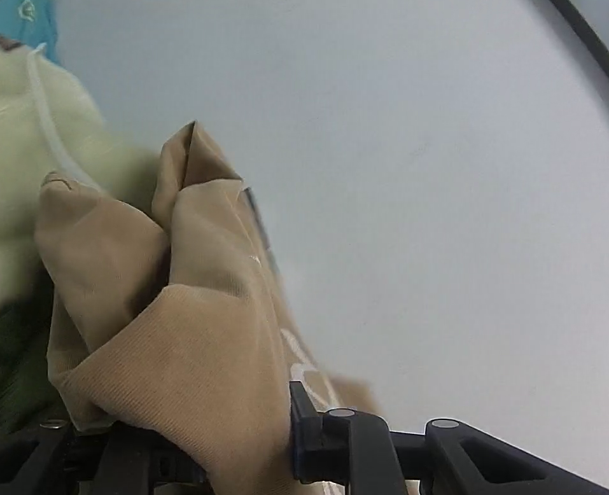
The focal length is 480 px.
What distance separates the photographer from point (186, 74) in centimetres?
59.8

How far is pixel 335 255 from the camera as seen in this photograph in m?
0.489

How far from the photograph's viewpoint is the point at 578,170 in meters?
0.455

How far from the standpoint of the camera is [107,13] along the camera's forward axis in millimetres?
678

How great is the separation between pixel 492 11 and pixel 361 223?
34.3 centimetres

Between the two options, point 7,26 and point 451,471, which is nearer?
point 451,471

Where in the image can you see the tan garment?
(175, 319)

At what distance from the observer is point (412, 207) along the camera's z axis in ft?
1.593

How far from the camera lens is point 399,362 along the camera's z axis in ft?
1.460

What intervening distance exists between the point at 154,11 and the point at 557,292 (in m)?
0.673

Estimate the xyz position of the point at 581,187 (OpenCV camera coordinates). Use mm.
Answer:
(302, -69, 449)

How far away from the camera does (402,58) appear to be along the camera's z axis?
1.755 ft

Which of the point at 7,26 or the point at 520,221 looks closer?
the point at 520,221

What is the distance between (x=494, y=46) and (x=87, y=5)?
2.183 ft

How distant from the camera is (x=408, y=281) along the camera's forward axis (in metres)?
0.466

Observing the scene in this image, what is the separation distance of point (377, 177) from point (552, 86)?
251 millimetres

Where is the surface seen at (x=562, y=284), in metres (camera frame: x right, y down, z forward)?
(0.263, 0.033, 0.429)

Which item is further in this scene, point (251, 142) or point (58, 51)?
point (58, 51)
